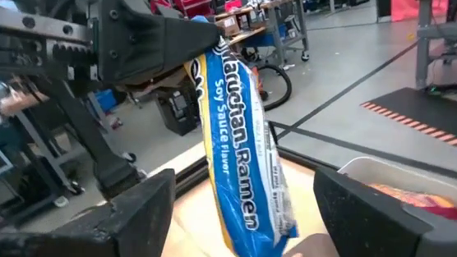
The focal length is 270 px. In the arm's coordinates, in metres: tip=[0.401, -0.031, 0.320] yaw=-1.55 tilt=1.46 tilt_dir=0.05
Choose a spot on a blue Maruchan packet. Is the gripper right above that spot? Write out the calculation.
Blue Maruchan packet: pixel (239, 160)
Where the gripper would land: (269, 247)
Error right in the image ~ -0.002 m
Error up in the image ~ 0.027 m
Image right, in the arm's axes = (cos(yaw), sin(yaw)) = (cos(-1.55), sin(-1.55)) = (0.021, -1.000)
Image up, in the arm's axes = (-sin(yaw), cos(yaw)) = (1.000, 0.021)
Move = error right * image right + error up * image up = -0.002 * (0.021, -1.000) + 0.027 * (1.000, 0.021) = (0.027, 0.003) m
Target = tip + move = (0.401, -0.031) + (0.027, 0.003) = (0.428, -0.028) m
Distance to move = sqrt(0.027**2 + 0.003**2) = 0.027 m
Lined up (within 0.02 m)? 0.027 >= 0.02, so no
